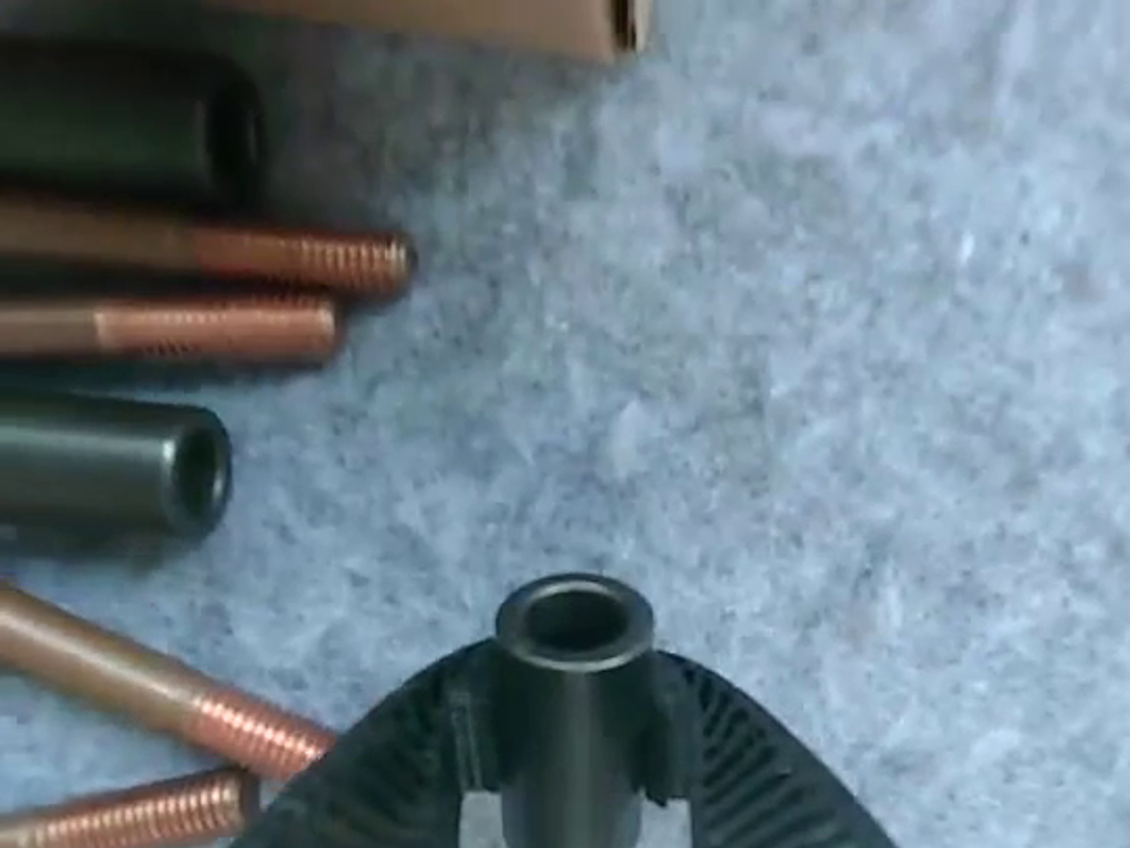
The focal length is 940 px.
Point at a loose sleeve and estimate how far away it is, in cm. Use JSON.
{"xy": [118, 463], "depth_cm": 12.6}
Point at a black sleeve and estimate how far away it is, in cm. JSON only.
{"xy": [572, 735], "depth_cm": 10.7}
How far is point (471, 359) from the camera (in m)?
0.138
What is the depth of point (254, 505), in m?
0.141
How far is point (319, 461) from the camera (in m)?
0.140
